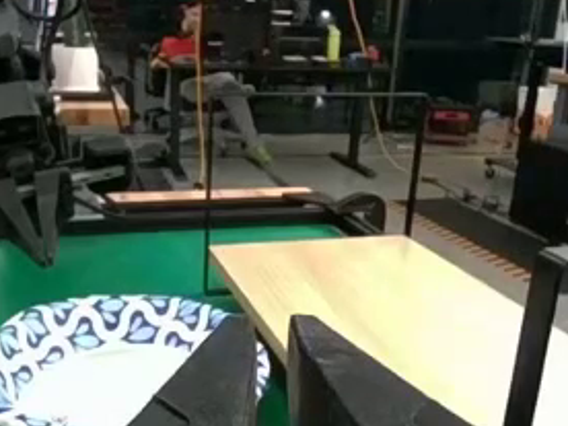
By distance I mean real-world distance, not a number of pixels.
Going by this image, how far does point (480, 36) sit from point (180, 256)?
503.4cm

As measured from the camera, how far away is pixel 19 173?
20.32 inches

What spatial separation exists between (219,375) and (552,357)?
40.0cm

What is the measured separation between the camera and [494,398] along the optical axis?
37.6 cm

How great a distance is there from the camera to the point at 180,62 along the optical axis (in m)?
4.451

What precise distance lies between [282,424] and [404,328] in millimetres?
110

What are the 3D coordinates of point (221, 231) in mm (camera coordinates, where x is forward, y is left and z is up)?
(768, 74, -22)

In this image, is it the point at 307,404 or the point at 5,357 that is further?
the point at 5,357

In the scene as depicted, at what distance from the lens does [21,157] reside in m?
0.521

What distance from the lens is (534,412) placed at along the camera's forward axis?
360 mm

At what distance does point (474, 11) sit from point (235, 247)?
5086 mm

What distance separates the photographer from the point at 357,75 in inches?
190.29

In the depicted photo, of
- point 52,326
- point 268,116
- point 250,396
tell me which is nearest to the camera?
point 250,396

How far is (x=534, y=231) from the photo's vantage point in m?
3.661

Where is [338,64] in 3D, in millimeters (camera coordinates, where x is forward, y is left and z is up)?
(4563, -350, 990)

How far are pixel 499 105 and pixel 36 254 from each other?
5297mm

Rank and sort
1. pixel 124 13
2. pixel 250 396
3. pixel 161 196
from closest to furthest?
pixel 250 396, pixel 161 196, pixel 124 13

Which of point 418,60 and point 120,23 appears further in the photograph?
point 418,60

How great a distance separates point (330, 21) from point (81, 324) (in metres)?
4.334

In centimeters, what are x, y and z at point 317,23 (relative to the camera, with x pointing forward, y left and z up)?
(455.3, -21.3, 126.5)

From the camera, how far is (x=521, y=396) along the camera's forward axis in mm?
365

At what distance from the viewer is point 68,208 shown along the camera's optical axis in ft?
1.766

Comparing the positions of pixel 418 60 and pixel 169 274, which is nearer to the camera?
pixel 169 274
